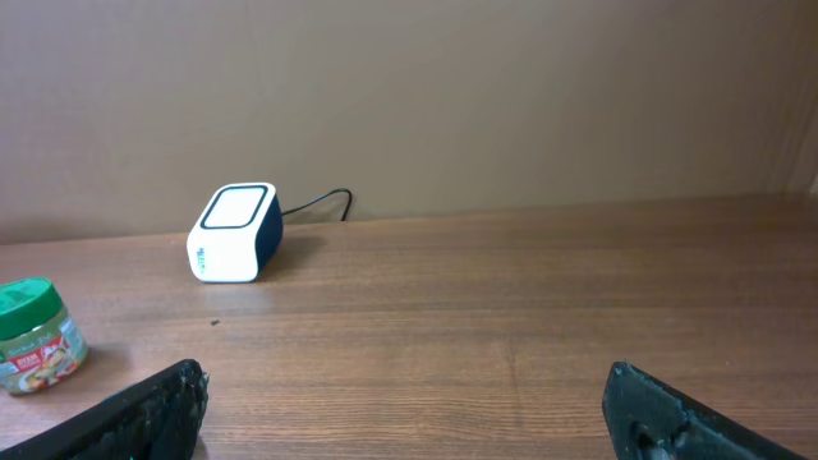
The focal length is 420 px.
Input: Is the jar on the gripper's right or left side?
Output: Left, I think.
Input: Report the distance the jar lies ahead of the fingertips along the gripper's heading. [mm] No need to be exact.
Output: Looks like 207 mm.
